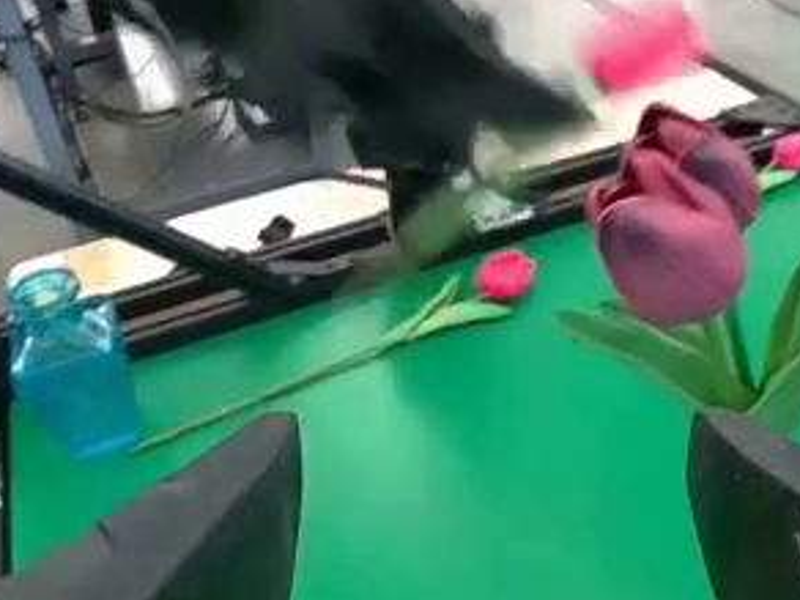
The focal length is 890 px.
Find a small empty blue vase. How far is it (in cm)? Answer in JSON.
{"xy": [64, 363], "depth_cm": 56.5}
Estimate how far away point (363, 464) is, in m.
0.58
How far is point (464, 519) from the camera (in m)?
0.54
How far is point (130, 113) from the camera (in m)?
2.76
